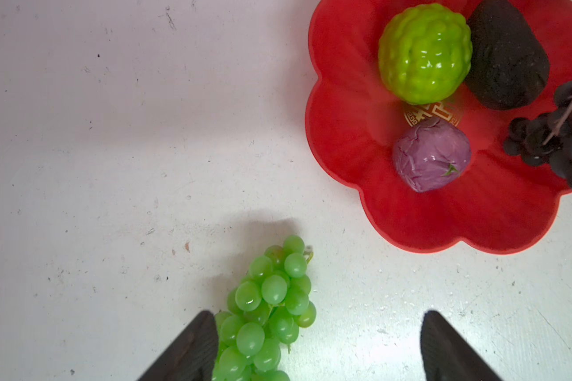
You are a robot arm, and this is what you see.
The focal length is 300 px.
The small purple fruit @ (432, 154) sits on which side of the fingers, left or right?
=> Right.
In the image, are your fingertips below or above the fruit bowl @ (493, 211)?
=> Below.
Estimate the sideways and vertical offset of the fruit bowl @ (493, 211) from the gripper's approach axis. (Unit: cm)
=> 15.3cm right, then 6.3cm down.
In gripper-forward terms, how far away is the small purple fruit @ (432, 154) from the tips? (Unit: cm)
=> About 14.5cm.
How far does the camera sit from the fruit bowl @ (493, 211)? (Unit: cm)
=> About 25.5cm.
